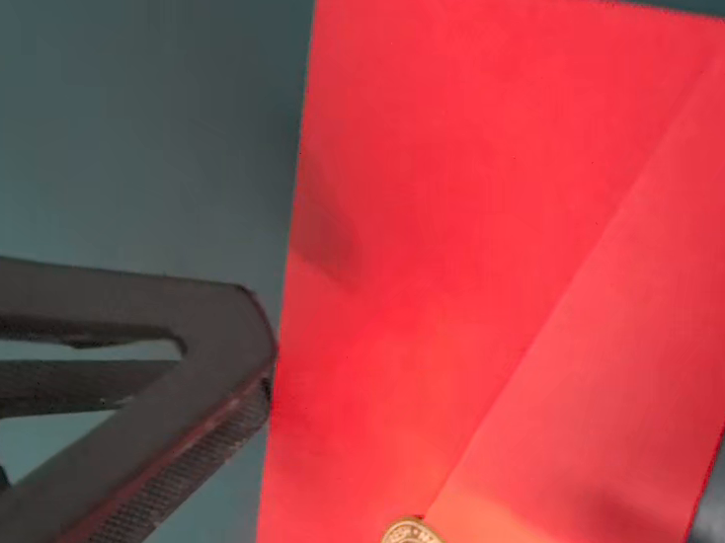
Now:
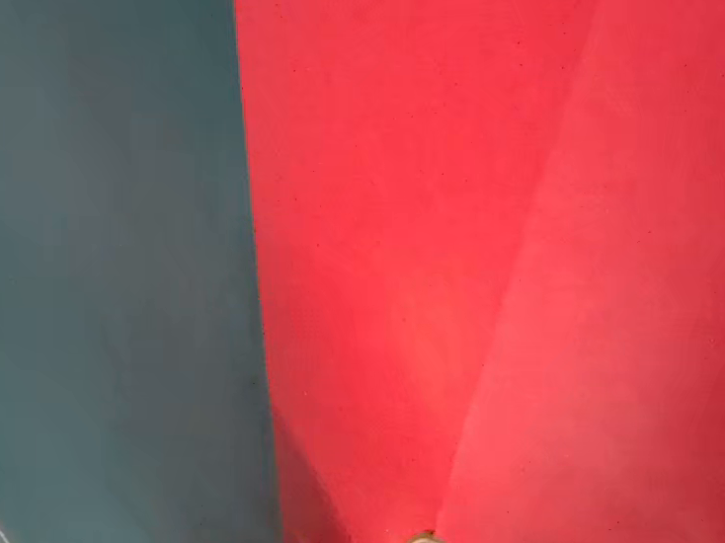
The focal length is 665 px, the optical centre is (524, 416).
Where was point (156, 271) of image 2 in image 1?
hidden
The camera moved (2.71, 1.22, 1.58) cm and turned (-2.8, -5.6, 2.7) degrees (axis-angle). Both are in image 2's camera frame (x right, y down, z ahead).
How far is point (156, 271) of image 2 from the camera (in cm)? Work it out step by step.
Same point in image 1: hidden, so can't triangulate
Estimated depth: about 17.1 cm
